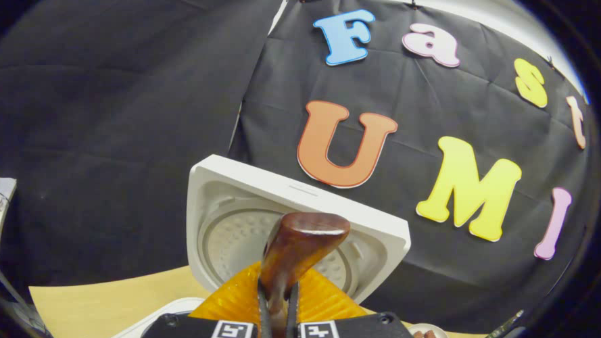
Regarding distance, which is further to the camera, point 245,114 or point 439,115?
point 245,114

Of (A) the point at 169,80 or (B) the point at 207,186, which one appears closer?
(B) the point at 207,186

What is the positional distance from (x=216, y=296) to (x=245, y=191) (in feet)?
0.350

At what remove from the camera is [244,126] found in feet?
2.814

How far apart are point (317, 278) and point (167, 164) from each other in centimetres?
73.2

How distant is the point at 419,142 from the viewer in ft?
2.121

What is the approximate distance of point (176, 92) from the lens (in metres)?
0.643

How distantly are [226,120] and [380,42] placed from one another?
2.438ft

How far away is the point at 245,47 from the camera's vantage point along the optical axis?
77.0 cm

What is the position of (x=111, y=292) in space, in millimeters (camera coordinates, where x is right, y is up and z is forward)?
(-389, -297, 248)

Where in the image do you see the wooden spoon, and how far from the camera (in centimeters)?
[301,244], 7.8 centimeters

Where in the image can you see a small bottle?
[499,328]

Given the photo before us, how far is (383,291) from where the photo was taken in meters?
0.587

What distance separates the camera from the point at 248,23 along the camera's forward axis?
72.5 centimetres

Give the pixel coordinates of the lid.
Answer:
(252,197)

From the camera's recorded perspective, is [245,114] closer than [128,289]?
No

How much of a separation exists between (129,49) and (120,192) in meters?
0.703

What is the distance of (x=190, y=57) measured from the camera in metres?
0.633

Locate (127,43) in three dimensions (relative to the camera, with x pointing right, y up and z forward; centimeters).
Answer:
(-70.8, 63.7, 54.3)

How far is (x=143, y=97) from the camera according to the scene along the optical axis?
2.034ft
